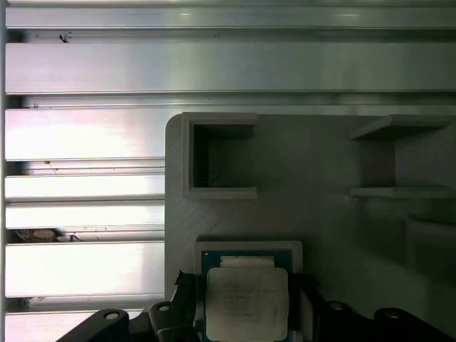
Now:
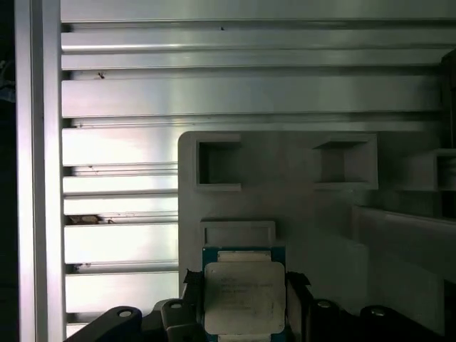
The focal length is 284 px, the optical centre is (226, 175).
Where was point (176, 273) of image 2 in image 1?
hidden
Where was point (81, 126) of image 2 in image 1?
[36, 107]
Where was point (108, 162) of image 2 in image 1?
[71, 156]
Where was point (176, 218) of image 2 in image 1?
[162, 234]
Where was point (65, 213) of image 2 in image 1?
[8, 226]
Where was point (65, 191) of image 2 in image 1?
[8, 196]
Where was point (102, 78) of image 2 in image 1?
[66, 41]
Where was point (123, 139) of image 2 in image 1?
[92, 124]
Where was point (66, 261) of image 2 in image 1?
[7, 294]
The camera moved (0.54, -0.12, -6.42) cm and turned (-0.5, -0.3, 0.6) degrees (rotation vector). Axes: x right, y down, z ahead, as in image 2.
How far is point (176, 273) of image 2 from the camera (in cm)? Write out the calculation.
Match in image 1: hidden, so can't triangulate
Estimated depth ≈ 23.0 cm
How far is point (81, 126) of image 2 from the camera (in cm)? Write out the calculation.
Match in image 1: (36, 107)
Lens distortion: small
Without the rotation = (36, 107) rotated by (0.5, 0.3, -0.6) degrees = (37, 107)
Shift in x = 37 - 81 = -44 px
Pixels from centre = 37 - 226 = -189 px
Depth = (focal length · move right - pixels from centre · move ahead) / shift = (284 · 0.54 - (-189) · (-6.42)) / (-44) = (153.36 - 1213.38) / (-44) = -1060.02 / (-44) = 24.1 cm
